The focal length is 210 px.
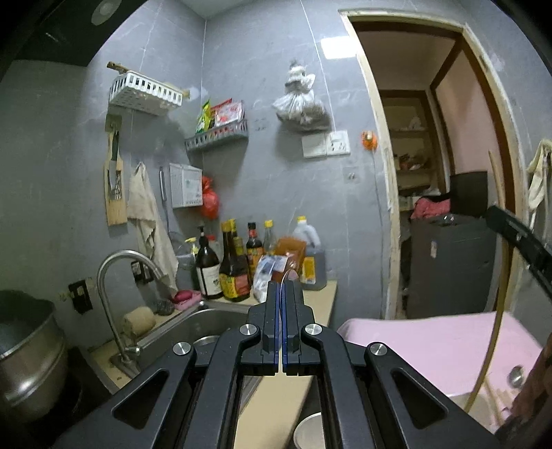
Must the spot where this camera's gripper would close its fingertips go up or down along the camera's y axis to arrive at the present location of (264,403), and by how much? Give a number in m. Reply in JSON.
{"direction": "down", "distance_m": 0.242}

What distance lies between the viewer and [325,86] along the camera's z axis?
0.664m

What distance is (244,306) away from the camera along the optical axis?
647 mm

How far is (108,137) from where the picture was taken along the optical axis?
43.6cm

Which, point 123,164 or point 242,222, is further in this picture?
point 242,222

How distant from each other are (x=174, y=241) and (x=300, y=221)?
46.1 centimetres

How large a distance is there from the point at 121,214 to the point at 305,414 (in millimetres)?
659

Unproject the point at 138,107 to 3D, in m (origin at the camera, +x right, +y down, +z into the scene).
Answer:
(-0.463, -0.419, 0.502)

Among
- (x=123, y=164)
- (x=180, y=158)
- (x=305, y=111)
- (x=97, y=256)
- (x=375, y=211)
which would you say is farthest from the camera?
(x=180, y=158)

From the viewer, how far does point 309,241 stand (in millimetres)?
707

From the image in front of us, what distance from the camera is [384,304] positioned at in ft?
2.394

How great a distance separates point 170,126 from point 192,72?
1.247 ft

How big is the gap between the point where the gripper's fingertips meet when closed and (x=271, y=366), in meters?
0.066

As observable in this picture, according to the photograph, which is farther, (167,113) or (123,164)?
(167,113)

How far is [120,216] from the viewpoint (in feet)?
1.626

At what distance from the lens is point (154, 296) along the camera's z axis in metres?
0.603

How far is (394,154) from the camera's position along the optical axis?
68.48 inches

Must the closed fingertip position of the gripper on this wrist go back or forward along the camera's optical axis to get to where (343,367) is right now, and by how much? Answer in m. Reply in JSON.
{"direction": "back", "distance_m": 0.074}

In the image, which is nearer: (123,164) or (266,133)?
(123,164)

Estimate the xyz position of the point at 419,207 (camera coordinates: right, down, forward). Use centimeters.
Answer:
(122.0, -21.9, 151.4)

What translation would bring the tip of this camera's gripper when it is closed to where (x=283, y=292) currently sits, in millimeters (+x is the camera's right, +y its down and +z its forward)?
(4, -2, -17)

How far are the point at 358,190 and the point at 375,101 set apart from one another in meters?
0.363

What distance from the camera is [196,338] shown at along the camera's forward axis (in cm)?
60.2

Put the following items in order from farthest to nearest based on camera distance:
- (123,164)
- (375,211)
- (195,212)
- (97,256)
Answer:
(195,212)
(375,211)
(123,164)
(97,256)

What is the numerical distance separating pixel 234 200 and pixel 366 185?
0.525m

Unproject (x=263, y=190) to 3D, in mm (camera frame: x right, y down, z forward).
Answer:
(-54, -167, 813)

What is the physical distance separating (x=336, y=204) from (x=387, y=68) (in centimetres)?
191.6
